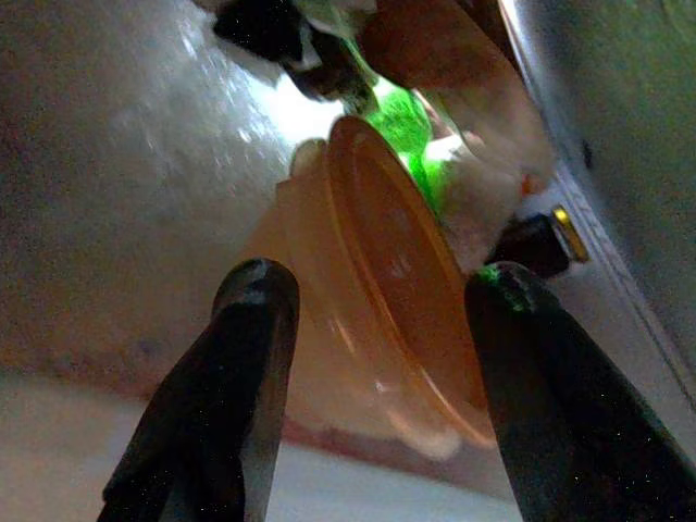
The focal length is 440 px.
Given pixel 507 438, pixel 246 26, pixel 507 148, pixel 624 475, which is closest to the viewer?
pixel 624 475

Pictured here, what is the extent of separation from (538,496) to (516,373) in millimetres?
19

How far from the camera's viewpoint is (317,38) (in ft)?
0.95

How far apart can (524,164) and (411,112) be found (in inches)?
4.10

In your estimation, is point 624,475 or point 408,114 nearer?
point 624,475

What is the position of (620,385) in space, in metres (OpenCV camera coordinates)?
(0.040, 0.018, 0.064)

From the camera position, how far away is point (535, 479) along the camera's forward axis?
0.07 m

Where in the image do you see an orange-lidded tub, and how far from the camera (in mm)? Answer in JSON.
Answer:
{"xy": [382, 315], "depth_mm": 128}

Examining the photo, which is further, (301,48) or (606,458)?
(301,48)

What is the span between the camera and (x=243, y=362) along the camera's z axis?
66 mm

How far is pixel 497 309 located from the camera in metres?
0.09

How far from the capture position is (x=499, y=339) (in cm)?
8.3

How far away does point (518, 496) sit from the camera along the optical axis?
74mm

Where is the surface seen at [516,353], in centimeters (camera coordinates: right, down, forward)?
(2.9, 1.6, 7.5)

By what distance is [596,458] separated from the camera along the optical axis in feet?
0.18

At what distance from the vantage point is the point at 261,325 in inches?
2.94

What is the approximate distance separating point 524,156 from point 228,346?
1.151 ft

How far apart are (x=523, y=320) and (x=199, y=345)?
2.16 inches
